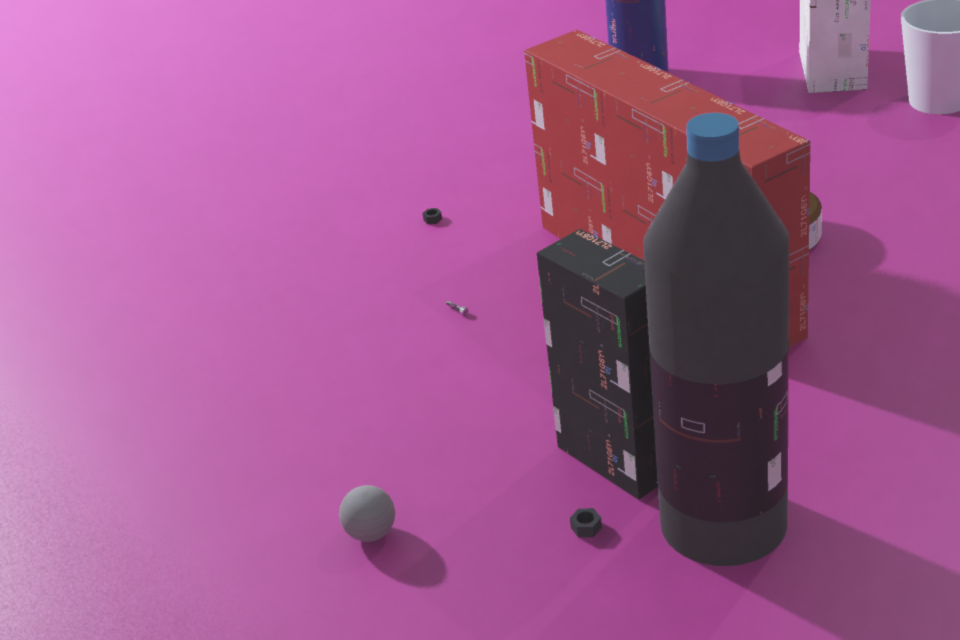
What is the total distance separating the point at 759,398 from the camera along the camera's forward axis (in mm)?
924

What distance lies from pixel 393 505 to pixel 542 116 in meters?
0.414

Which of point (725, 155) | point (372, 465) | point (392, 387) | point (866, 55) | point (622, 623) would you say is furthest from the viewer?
point (866, 55)

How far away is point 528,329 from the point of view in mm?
1253

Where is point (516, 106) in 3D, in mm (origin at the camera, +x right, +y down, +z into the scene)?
(39, -230, 1596)

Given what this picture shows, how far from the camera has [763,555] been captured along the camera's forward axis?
1002 mm

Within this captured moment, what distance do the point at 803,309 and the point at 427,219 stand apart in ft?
1.295

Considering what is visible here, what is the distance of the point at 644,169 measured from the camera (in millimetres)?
1195

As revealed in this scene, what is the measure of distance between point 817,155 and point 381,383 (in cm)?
51.1

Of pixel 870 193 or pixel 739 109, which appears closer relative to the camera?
pixel 739 109

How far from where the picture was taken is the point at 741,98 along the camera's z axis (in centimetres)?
155.2

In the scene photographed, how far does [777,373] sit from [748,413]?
31mm

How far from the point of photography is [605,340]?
3.291 ft

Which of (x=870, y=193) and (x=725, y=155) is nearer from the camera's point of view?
(x=725, y=155)

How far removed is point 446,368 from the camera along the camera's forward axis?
1.220 metres

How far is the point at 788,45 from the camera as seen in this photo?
1642mm

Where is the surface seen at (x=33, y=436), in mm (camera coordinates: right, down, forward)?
(-364, 95, 1209)
